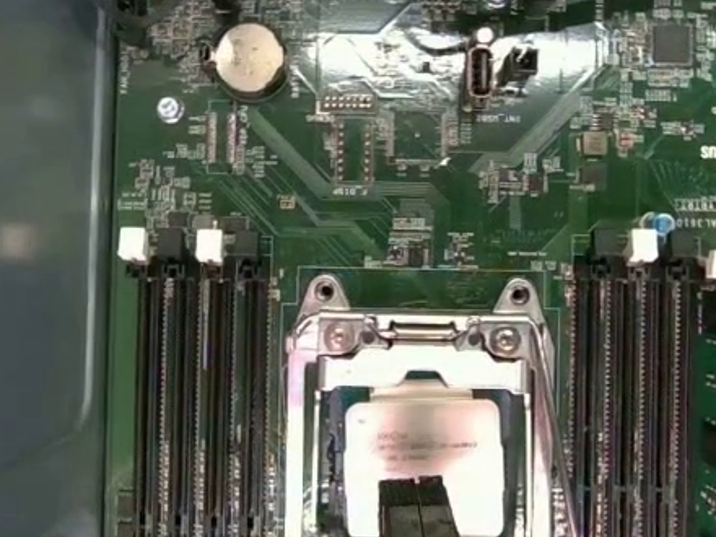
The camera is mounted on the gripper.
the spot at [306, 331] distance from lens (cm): 18.5
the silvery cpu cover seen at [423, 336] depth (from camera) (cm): 18.2
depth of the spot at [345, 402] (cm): 18.3
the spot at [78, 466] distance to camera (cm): 17.9
